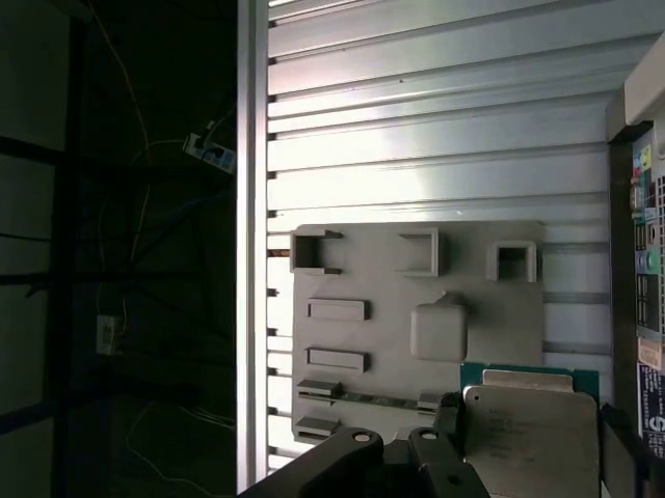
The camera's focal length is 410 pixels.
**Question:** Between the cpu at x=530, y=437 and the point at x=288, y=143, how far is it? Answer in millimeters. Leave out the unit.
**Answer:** 307

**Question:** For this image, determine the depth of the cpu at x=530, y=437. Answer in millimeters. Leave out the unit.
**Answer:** 142

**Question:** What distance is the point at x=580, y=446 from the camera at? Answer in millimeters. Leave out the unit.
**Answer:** 138

